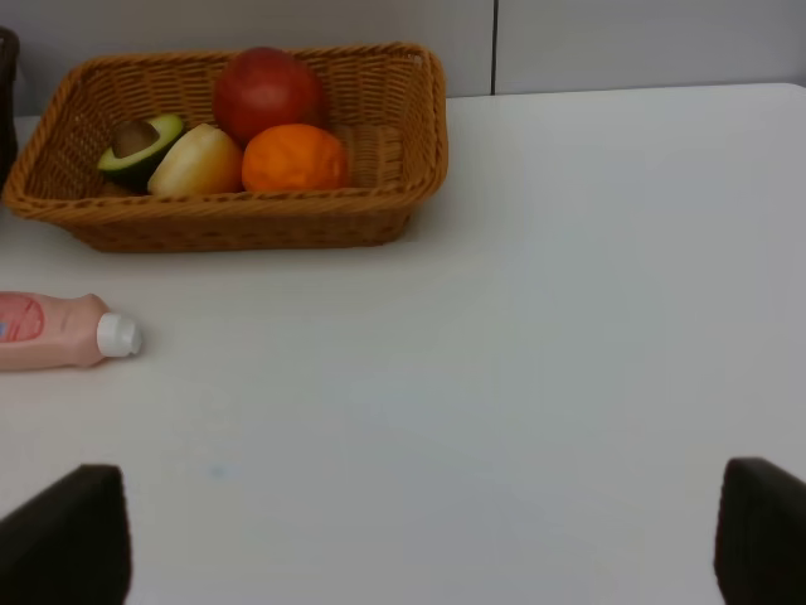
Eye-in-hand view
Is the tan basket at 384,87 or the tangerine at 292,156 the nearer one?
Should be the tangerine.
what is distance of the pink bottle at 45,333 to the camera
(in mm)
470 millimeters, roughly.
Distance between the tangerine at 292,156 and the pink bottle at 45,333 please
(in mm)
That's roughly 187 millimeters.
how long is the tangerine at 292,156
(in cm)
6.8 centimeters end to end.
